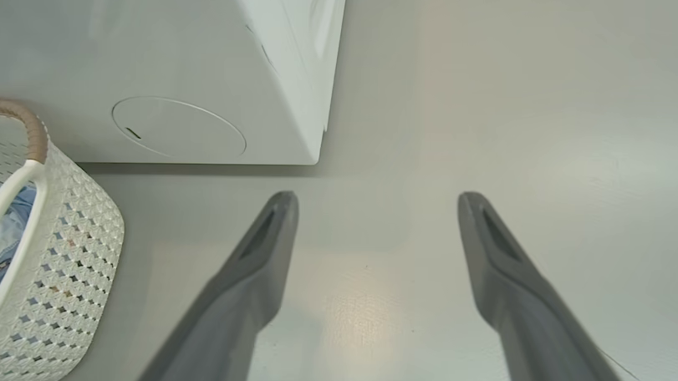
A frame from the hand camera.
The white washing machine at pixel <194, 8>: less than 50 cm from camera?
yes
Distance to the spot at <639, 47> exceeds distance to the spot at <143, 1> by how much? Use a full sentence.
Depth-wise, the spot at <639, 47> exceeds the spot at <143, 1> by 21.8 cm.
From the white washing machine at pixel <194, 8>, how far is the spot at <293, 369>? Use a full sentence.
The real-world distance between the white washing machine at pixel <194, 8> and the spot at <293, 369> is approximately 27.8 cm.
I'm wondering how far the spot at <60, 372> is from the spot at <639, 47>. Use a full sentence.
The actual distance between the spot at <639, 47> and the spot at <60, 372> is close to 66.3 cm.
